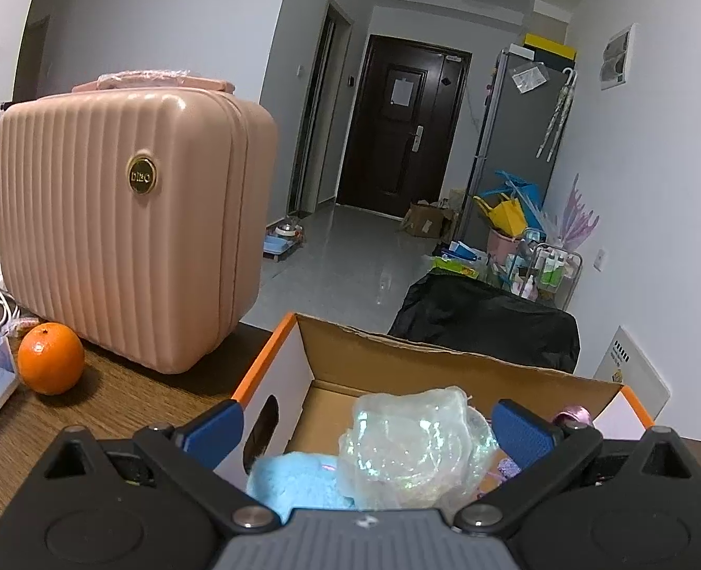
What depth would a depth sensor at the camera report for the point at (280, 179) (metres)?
3.02 m
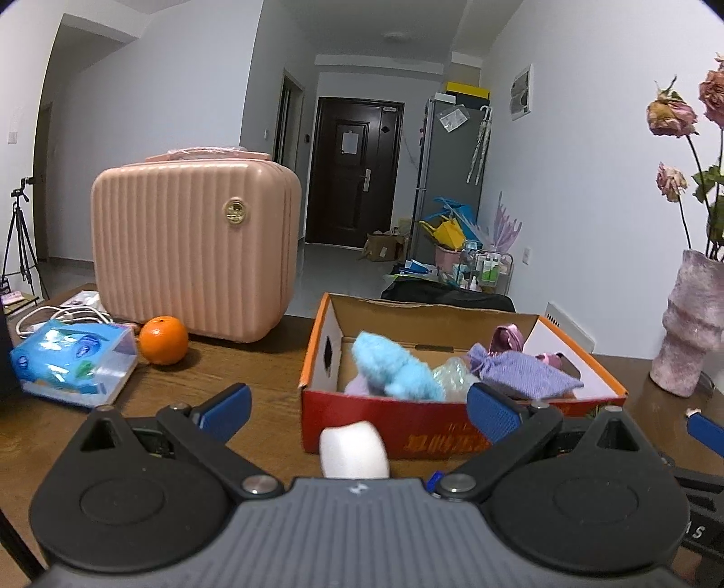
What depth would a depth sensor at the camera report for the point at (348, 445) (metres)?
0.21 m
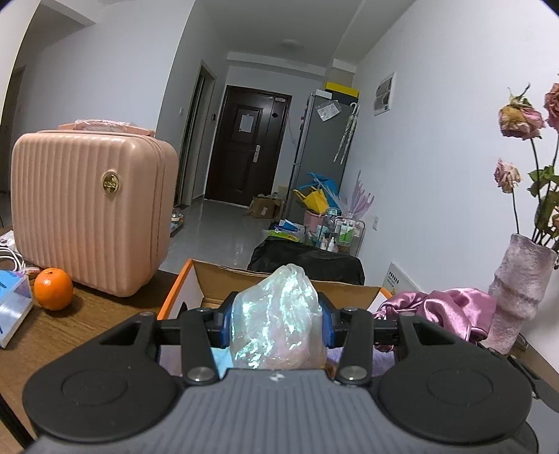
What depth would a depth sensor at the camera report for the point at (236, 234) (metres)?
3.15 m
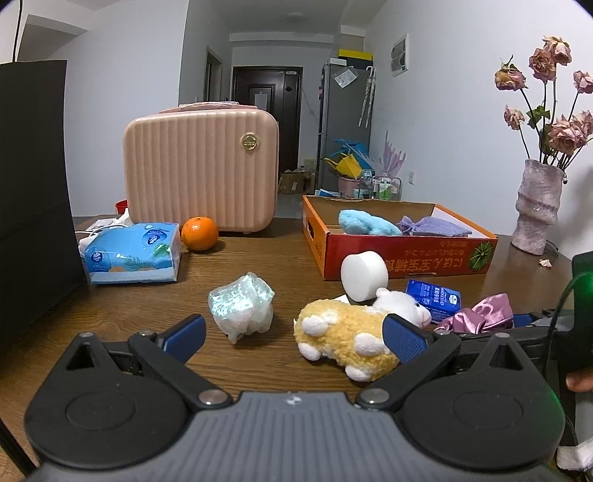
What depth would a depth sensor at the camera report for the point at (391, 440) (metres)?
0.04 m
